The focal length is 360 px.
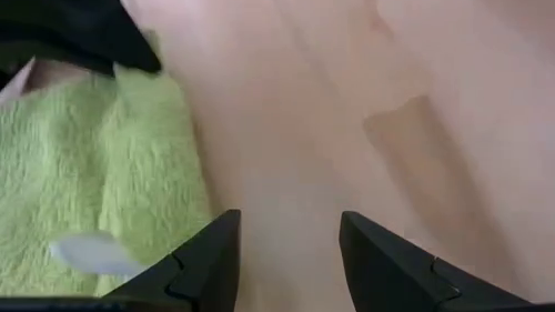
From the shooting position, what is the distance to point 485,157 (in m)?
0.14

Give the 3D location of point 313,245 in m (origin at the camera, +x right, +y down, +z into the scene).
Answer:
(0.014, 0.034, 0.136)

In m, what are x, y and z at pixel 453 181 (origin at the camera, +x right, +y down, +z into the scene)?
(0.067, 0.010, 0.139)

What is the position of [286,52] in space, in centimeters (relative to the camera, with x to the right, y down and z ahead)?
(0.5, -5.4, 19.1)

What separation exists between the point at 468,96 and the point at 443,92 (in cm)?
1.0

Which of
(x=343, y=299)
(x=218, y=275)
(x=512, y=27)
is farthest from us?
(x=512, y=27)

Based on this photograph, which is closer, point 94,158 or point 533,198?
point 533,198

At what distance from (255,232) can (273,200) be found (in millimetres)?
15

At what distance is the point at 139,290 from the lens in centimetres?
5.9

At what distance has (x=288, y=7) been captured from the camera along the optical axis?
0.679 ft

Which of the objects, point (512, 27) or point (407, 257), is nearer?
point (407, 257)

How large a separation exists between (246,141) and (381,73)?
0.233 ft

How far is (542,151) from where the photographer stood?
139mm

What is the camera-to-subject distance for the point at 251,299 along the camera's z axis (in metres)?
0.13

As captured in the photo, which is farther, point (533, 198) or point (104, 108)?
point (104, 108)

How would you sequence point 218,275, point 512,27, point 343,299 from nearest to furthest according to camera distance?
point 218,275, point 343,299, point 512,27

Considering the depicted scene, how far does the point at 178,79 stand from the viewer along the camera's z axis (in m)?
0.20

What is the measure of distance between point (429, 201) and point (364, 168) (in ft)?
0.09

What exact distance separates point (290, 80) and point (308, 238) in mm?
81

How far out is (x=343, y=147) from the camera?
15.6 cm

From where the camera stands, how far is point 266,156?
0.16 metres

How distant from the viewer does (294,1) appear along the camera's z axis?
209 mm

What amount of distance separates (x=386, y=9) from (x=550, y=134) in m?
0.10
